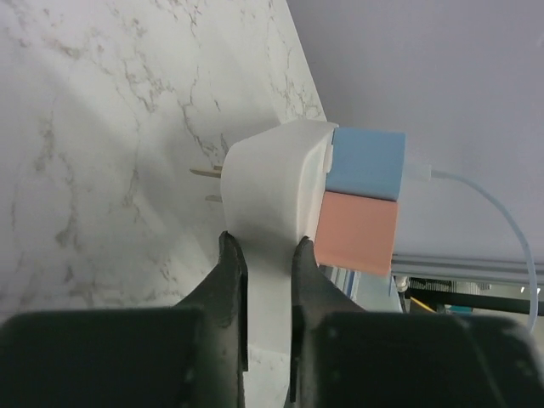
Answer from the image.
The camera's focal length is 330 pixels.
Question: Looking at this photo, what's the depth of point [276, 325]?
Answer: Roughly 15 centimeters.

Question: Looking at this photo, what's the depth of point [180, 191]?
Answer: Roughly 16 centimeters.

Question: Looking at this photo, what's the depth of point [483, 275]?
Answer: Roughly 57 centimeters.

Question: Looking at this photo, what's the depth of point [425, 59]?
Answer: Roughly 33 centimeters.

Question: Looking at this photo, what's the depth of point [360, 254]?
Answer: Roughly 18 centimeters.

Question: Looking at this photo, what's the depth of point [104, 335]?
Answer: Roughly 3 centimeters.

